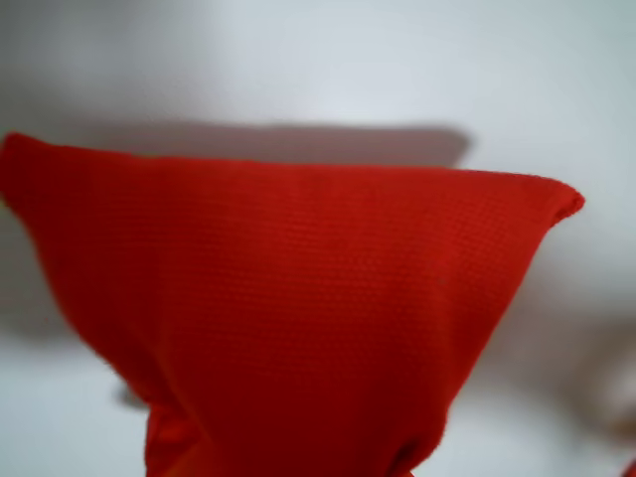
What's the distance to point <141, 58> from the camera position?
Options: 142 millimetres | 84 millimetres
84 millimetres
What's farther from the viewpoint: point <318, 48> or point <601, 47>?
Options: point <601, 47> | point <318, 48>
point <601, 47>
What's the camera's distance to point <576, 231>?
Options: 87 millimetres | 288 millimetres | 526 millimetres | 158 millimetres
158 millimetres
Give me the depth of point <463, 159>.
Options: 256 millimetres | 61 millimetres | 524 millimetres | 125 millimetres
125 millimetres
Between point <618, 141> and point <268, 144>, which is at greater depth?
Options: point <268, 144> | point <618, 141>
point <618, 141>
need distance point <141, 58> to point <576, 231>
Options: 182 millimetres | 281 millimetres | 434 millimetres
182 millimetres
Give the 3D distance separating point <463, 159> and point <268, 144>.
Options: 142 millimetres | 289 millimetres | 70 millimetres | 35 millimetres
70 millimetres
